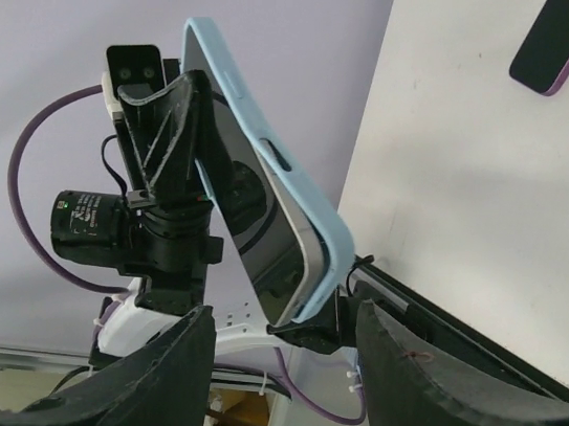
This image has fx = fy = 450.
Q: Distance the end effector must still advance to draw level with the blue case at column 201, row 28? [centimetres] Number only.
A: 13.9
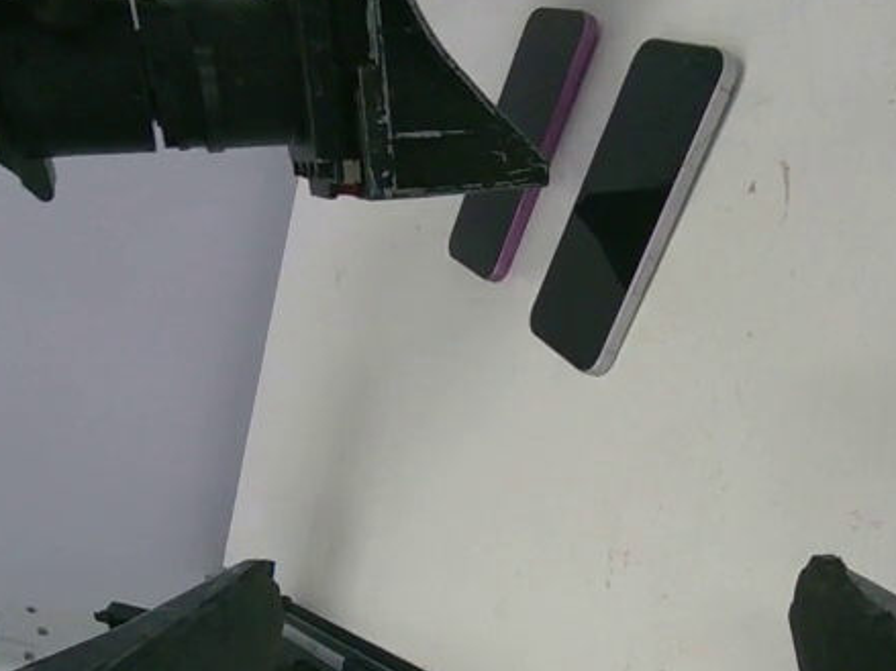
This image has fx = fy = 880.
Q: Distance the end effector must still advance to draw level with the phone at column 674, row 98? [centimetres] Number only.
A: 28.4
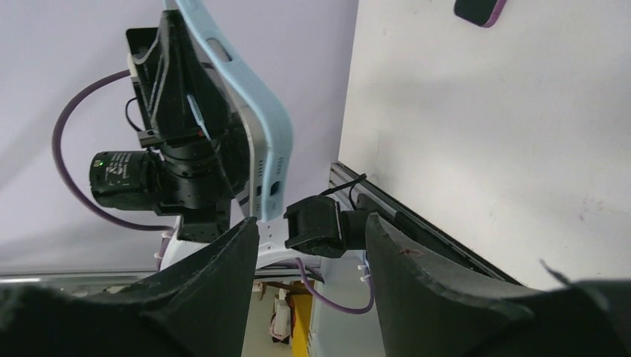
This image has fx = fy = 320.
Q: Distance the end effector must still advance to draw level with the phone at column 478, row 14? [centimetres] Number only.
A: 25.3
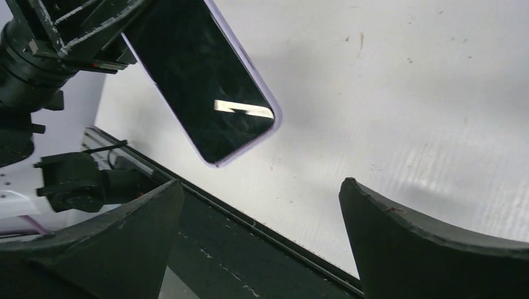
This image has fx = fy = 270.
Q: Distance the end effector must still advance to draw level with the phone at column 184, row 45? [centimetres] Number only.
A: 10.1
